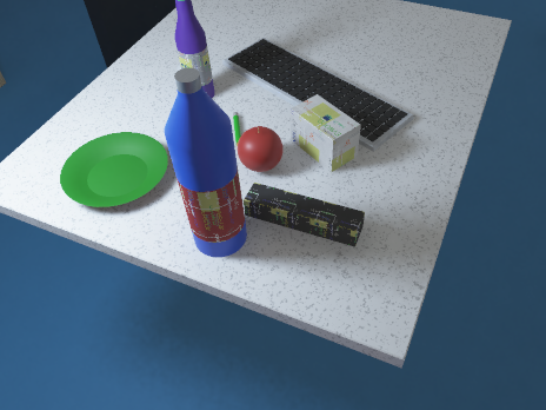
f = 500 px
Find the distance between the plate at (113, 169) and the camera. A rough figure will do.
0.95 m
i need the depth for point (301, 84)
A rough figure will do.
1.08 m
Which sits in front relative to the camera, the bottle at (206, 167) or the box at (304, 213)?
the bottle
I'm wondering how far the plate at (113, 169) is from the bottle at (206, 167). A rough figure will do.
0.36 m
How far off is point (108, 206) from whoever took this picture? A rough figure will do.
0.89 m
